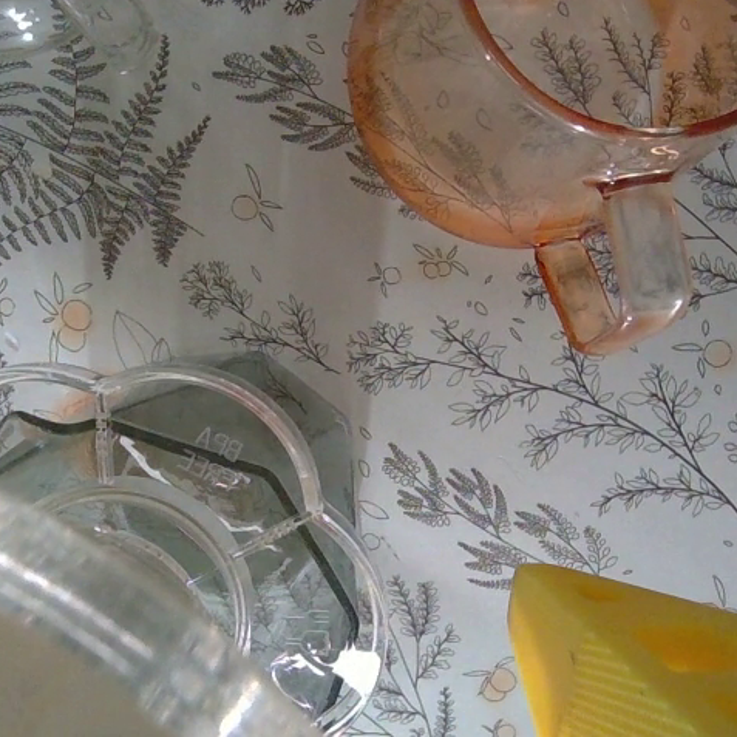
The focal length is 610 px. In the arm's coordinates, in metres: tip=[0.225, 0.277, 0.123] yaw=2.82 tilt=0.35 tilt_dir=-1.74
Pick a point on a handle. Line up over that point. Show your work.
Handle: at (638, 212)
Spot straight below the gripper: (330, 444)
Error right in the image ≈ 0.065 m
Error up in the image ≈ 0.063 m
Image right, in the arm's axes = (cos(yaw), sin(yaw)) = (cos(2.82), sin(2.82)) = (-0.949, 0.316)
Image up, in the arm's axes = (-sin(yaw), cos(yaw)) = (-0.316, -0.949)
Move = error right × image right + error up × image up = 0.065 × (-0.949, 0.316) + 0.063 × (-0.316, -0.949) = (-0.082, -0.039) m
Goal = tip + move = (0.225, 0.277) + (-0.082, -0.039) = (0.143, 0.238) m
Distance to move = √((-0.082)² + (-0.039)²) = 0.091 m
Lined up to begin with (within 0.02 m)? 0.091 ≥ 0.02, so no
